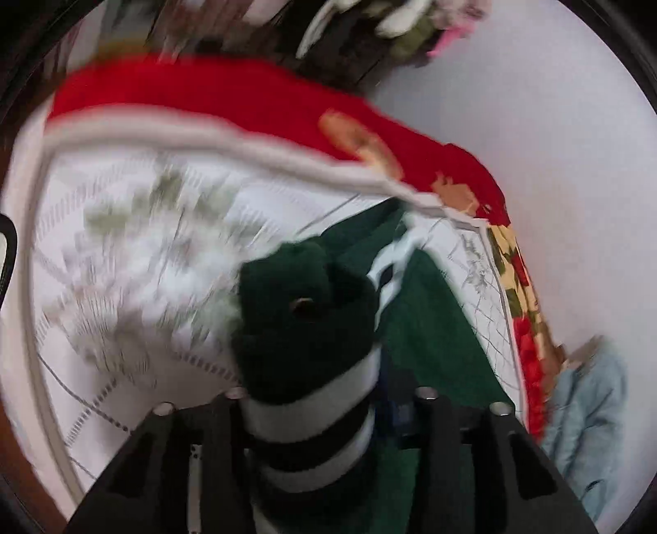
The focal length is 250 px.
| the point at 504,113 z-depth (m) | 0.787 |
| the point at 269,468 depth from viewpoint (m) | 0.066 |
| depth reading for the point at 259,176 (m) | 0.186 |
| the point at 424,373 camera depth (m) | 0.228 |
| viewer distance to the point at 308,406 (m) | 0.065 |
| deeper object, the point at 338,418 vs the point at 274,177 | point at 274,177 |
